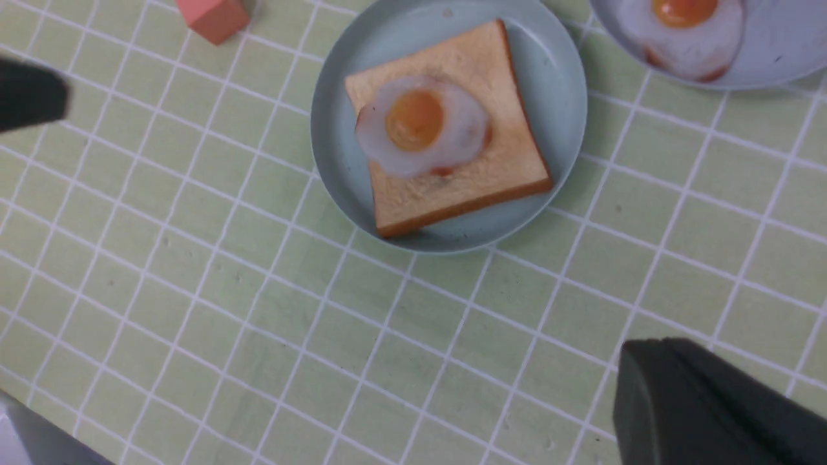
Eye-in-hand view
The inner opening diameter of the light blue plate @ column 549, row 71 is 7 inches.
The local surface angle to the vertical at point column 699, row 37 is 89°.
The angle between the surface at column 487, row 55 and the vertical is 87°.
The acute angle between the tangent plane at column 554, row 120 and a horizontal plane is 15°.
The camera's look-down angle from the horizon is 73°.
